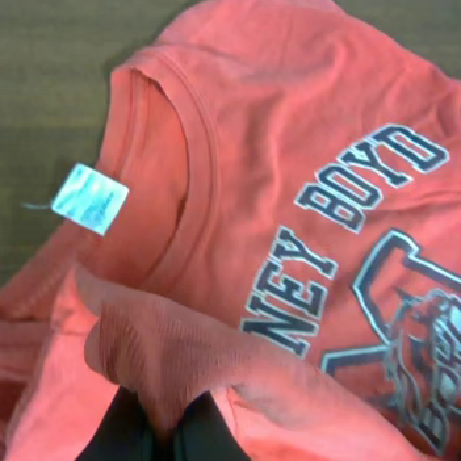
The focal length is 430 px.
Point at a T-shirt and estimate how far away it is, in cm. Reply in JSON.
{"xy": [352, 216], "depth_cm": 28.1}
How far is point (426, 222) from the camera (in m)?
0.288
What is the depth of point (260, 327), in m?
0.257
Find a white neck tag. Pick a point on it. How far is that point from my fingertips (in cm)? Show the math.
Where the fingertips would meet: pixel (164, 376), depth: about 9.5 cm
White neck tag: pixel (89, 198), depth: about 25.5 cm
Ahead = object depth - fingertip depth = 25.5 - 9.5 = 16.0 cm
Right of the fingertips: about -4.6 cm
Down from the fingertips: about -4.9 cm
Straight-line distance = sqrt(ahead^2 + right^2 + down^2) = sqrt(16.0^2 + (-4.6)^2 + (-4.9)^2) = 17.4 cm
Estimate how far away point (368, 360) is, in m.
0.264
